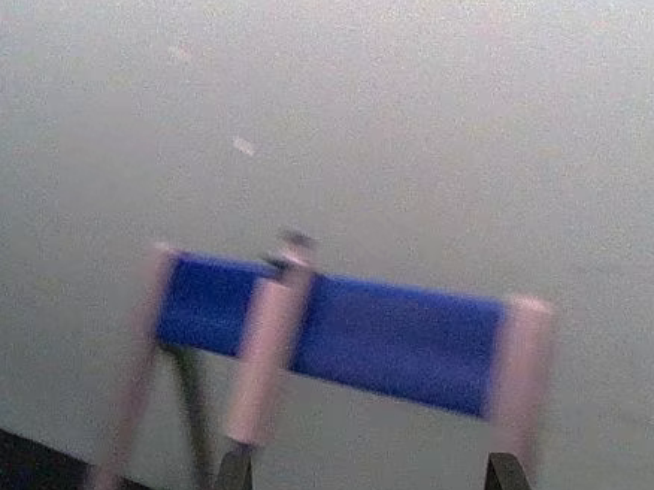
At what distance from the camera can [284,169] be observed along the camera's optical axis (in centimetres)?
52.9

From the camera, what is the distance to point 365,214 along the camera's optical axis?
49.4 cm

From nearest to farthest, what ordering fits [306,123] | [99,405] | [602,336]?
[602,336] < [306,123] < [99,405]

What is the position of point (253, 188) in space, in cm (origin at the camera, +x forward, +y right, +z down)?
(54.7, -6.7, -5.1)

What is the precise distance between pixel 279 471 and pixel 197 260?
227 millimetres

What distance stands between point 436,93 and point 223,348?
252 mm

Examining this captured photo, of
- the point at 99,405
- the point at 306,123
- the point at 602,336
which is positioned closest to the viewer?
the point at 602,336

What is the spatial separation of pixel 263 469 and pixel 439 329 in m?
0.290

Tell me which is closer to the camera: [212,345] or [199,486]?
[212,345]

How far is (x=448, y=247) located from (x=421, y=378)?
0.477 feet

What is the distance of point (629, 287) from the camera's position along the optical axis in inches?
15.80

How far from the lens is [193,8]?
57.0cm

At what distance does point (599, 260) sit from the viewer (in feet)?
1.343

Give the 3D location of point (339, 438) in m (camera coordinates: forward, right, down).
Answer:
(0.511, 0.011, 0.172)

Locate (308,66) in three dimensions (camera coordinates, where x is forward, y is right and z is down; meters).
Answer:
(0.513, -0.016, -0.152)

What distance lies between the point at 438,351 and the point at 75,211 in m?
0.478

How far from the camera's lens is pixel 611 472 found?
408mm

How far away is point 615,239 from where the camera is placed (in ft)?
1.326

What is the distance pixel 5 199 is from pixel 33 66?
160 millimetres

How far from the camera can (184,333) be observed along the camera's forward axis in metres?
0.433

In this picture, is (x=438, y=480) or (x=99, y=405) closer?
(x=438, y=480)

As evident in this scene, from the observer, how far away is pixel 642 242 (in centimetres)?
39.7

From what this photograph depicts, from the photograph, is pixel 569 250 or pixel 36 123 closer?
pixel 569 250
